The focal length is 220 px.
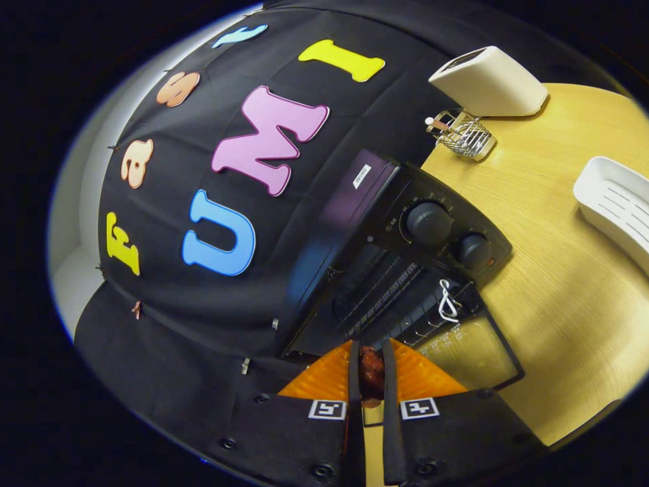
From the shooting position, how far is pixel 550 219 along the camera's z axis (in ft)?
0.503

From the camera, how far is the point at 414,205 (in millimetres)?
156

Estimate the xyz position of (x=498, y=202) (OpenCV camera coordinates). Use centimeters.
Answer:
(25.3, -7.5, 25.0)

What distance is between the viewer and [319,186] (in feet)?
2.266

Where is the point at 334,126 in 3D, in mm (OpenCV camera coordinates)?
(13, -418, 605)

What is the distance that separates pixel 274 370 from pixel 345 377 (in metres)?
1.049

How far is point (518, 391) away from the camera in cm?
9.9

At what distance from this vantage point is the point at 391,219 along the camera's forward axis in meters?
0.163

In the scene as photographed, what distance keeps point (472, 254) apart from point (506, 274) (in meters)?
0.094

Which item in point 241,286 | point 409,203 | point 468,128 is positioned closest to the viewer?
point 409,203

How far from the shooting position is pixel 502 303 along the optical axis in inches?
7.21

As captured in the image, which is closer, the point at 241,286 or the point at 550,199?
the point at 550,199

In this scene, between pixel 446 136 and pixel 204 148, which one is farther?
pixel 204 148

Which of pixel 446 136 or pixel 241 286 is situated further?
pixel 241 286

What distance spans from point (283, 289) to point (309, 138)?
62.2cm

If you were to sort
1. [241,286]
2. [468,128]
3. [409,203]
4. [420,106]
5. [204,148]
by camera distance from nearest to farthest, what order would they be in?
[409,203] → [468,128] → [420,106] → [204,148] → [241,286]

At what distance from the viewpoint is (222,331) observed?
87.2cm

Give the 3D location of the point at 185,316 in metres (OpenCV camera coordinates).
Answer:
(-0.697, 0.378, 0.862)

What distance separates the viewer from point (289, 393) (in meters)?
0.076

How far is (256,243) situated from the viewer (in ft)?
2.549

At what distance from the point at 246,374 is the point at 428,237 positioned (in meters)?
1.094

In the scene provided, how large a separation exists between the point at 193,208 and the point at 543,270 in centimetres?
94.8

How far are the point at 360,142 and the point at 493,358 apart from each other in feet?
2.280
